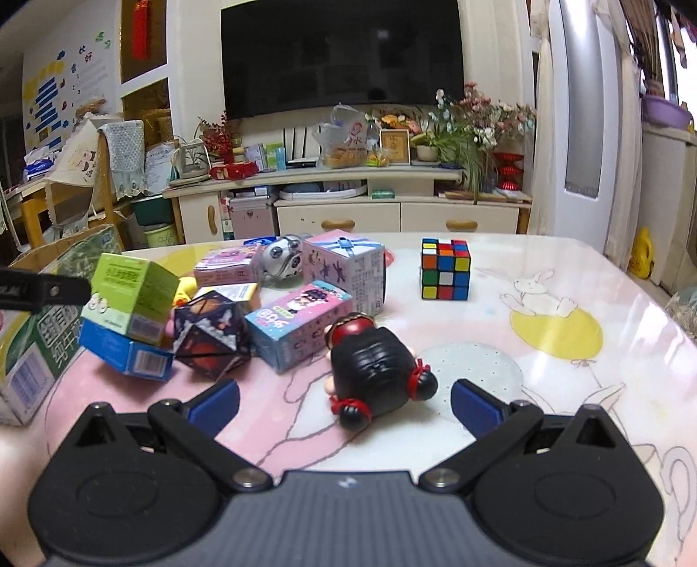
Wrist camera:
| measured depth of the spot at [439, 100] | 1102 millimeters |
| the spot at [240, 50] camera distance | 1072 millimeters |
| the spot at [214, 129] distance from the spot at [439, 100] | 1031 millimeters |
